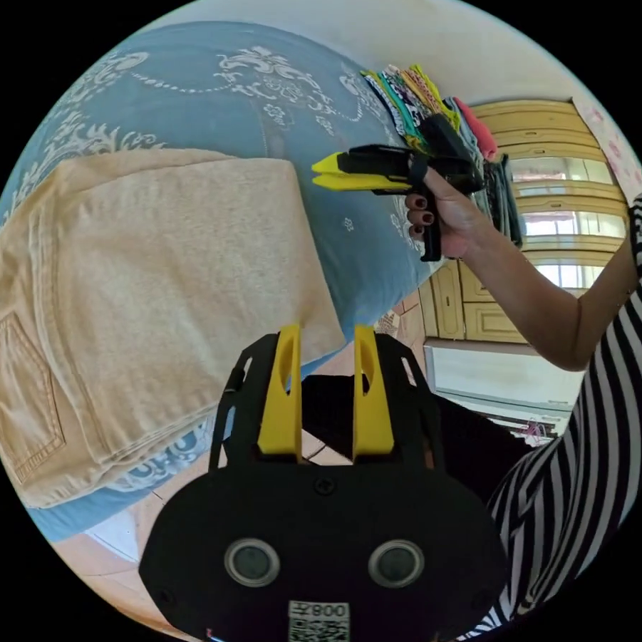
distance camera to the point at (x=330, y=479) (mm): 45
lens-to-point at (x=380, y=469) distance (mm): 47
measured depth of the point at (x=408, y=500) (mm): 38
the point at (x=373, y=477) z-depth (mm): 45
the point at (x=395, y=506) observed depth (mm): 37
lens-to-point at (x=370, y=492) distance (mm): 41
the point at (x=311, y=510) z-depth (mm): 38
